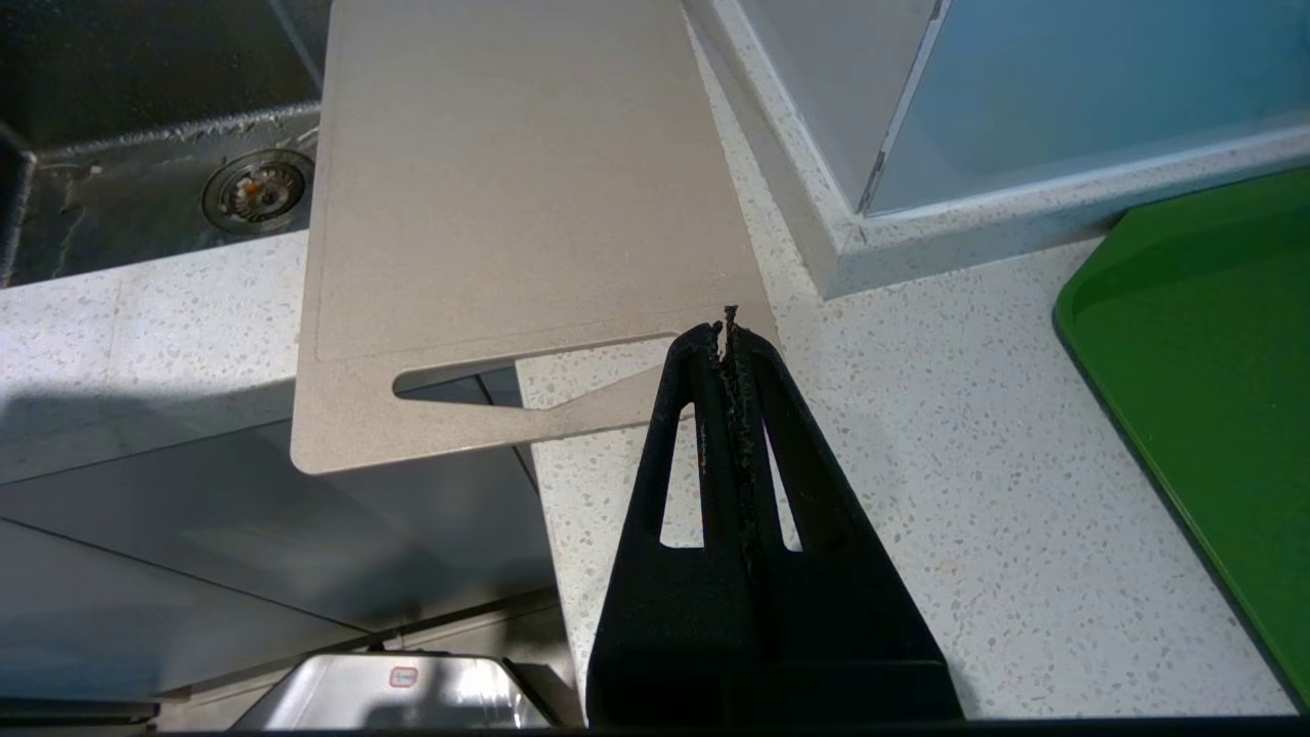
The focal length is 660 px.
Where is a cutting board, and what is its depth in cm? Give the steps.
Location: (512, 174)
Endpoints: (309, 237), (748, 237)
Apparent size = 748 - 309 = 439 px
Actual size ≈ 25.3 cm
Depth = focal length × actual size / apparent size = 660 × 25.3 / 439 = 38.0 cm
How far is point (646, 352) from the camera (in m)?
0.346
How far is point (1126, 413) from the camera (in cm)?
32.1
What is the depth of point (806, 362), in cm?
34.2
